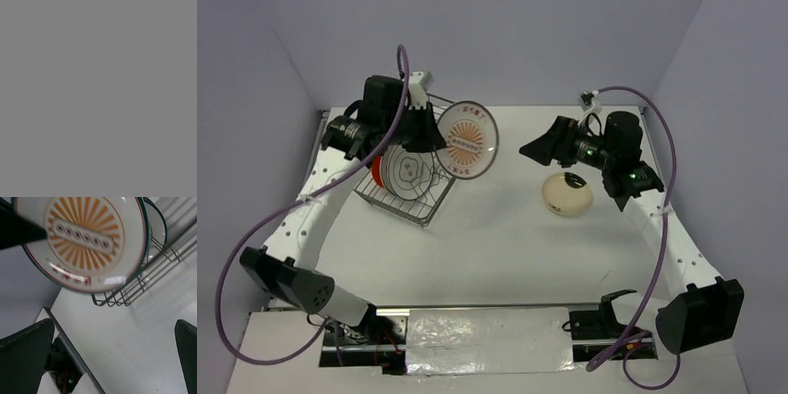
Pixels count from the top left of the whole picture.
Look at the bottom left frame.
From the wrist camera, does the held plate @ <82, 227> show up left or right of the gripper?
left
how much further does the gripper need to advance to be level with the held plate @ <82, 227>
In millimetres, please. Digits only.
143
